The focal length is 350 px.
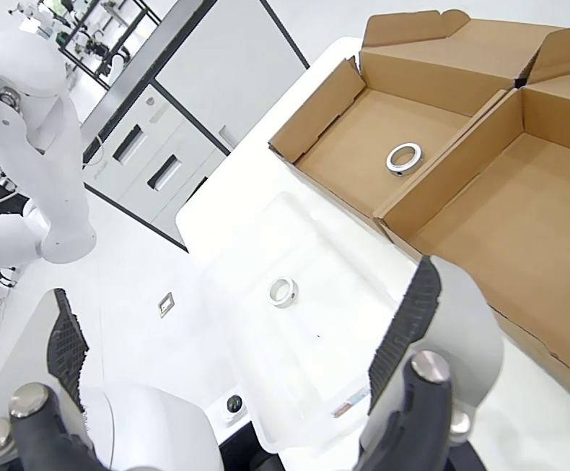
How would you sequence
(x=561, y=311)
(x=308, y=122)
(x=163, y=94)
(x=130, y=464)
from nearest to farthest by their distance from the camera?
(x=561, y=311)
(x=130, y=464)
(x=308, y=122)
(x=163, y=94)

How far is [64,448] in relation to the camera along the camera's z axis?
2.29 inches

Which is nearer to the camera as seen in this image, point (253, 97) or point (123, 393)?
point (123, 393)

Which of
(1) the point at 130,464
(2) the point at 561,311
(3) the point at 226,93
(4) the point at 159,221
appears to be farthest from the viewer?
(4) the point at 159,221

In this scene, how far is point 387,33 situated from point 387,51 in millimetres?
77

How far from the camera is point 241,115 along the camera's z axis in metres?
1.105

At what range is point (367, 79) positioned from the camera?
2.213 ft

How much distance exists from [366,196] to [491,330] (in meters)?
0.480

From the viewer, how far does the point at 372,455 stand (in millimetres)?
65

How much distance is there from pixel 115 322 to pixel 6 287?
331.1 centimetres

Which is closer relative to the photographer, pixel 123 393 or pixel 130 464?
pixel 130 464

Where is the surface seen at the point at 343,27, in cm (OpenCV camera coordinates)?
(35.0, -130.7, 231.3)

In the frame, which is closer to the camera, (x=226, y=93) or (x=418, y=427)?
(x=418, y=427)

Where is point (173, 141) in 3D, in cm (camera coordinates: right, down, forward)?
(-34.5, -27.8, 103.6)

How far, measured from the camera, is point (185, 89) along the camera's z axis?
986 mm

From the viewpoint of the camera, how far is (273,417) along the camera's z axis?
443 mm

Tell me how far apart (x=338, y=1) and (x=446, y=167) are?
8.499 ft

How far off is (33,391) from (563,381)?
37.5 cm

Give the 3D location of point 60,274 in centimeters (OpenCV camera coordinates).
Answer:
(-251.4, 43.0, 356.7)

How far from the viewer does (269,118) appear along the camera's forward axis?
84.7cm

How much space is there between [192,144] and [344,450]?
94.2cm

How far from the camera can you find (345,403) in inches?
15.66

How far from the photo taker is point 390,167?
1.751 feet
